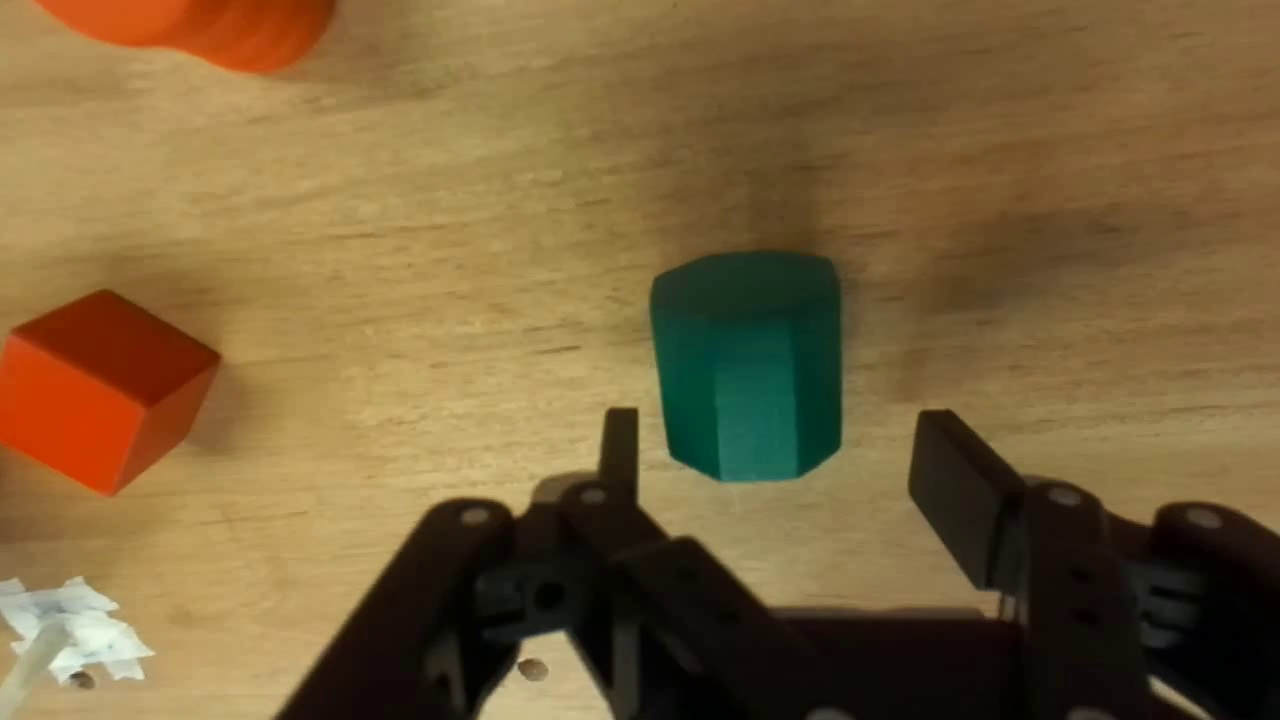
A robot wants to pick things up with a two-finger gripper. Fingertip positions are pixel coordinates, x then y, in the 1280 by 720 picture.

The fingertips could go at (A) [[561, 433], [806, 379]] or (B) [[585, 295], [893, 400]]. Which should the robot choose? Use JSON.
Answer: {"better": "B", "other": "finger_hits_object"}

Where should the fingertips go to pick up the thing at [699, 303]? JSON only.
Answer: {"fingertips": [[615, 353], [883, 330]]}

